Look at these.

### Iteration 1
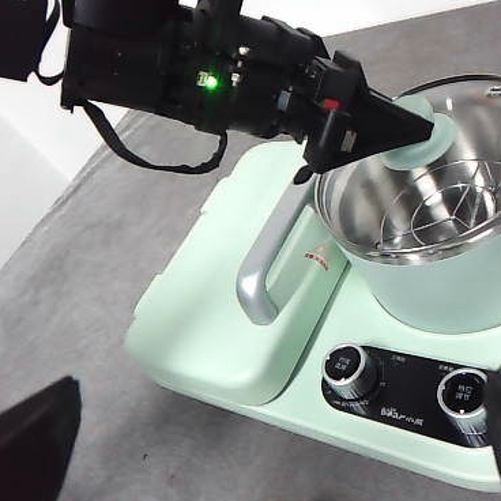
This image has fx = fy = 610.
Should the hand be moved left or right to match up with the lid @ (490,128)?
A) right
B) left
A) right
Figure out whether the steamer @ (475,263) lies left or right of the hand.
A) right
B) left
A) right

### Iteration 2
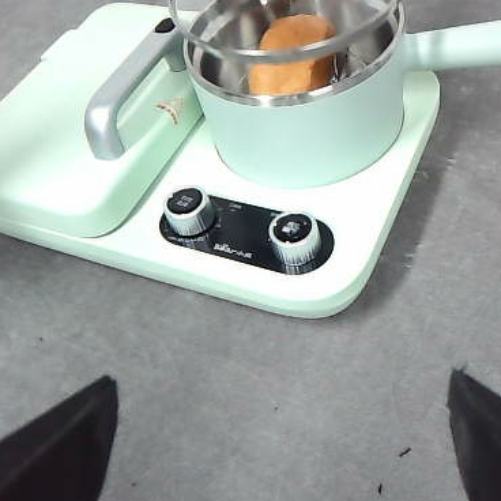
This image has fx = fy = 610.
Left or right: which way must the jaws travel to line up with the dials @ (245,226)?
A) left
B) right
A) left
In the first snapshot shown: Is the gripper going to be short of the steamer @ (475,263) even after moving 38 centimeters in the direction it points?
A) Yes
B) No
B) No
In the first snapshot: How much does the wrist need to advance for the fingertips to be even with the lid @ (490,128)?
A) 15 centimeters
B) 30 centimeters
B) 30 centimeters
